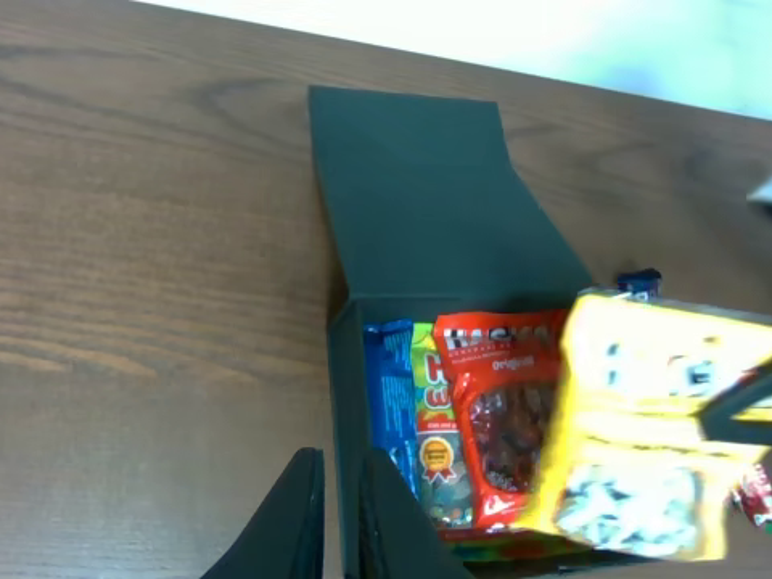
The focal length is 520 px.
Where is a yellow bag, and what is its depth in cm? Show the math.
Location: (636, 481)
Opposite edges: (558, 401), (762, 453)
Size in pixels = sqrt((762 - 558)^2 + (453 - 401)^2) = 211 px
True size ≈ 9.6 cm
Distance = focal length * true size / size in pixels = 520 * 9.6 / 211 = 23.7 cm
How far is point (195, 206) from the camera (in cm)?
43.1
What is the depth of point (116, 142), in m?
0.435
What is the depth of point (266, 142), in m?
0.468
